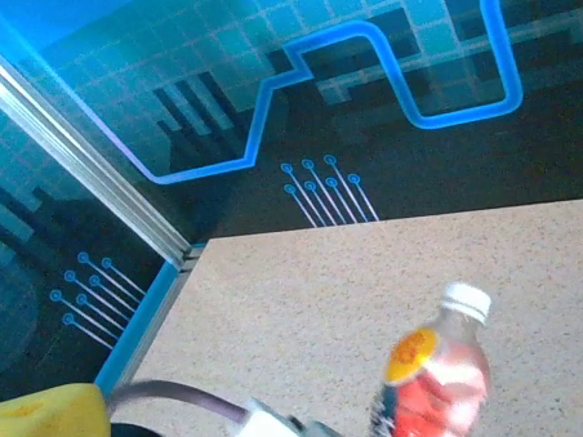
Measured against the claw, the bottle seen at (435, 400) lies right.
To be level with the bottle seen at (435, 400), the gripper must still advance 0.128 metres.
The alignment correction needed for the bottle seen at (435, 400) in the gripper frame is 0.048 metres right and 0.129 metres down.
